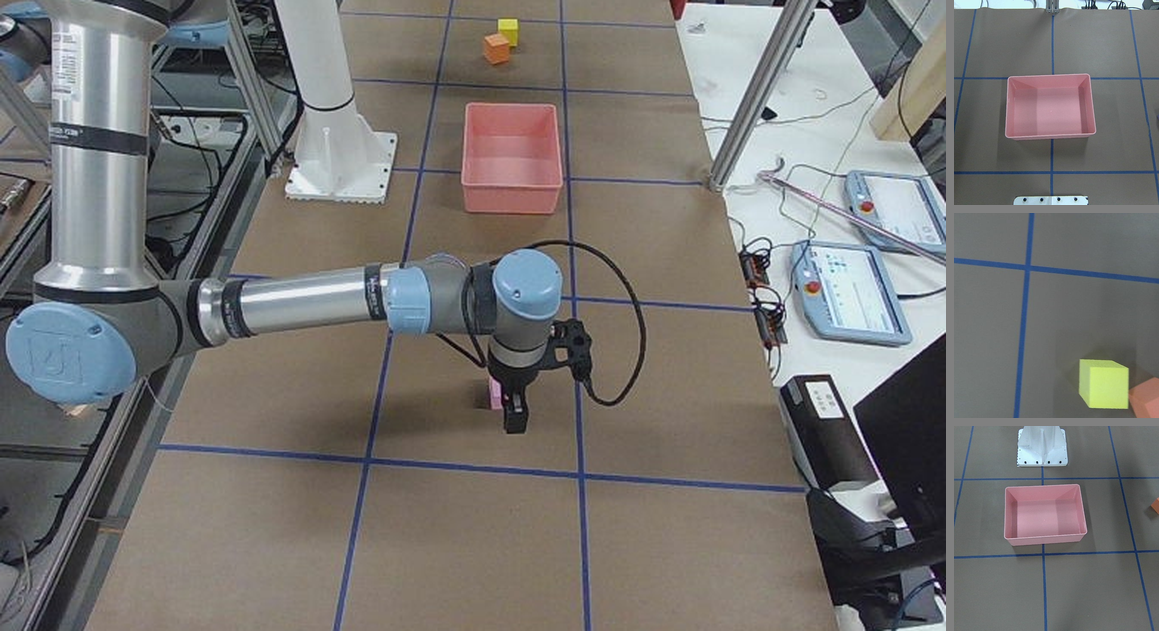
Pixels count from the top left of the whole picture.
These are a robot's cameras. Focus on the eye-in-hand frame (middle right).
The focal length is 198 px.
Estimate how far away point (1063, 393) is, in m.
0.359
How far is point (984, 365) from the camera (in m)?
0.360
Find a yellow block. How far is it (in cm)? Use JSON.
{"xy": [1103, 383], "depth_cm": 29.5}
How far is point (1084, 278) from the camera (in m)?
0.364
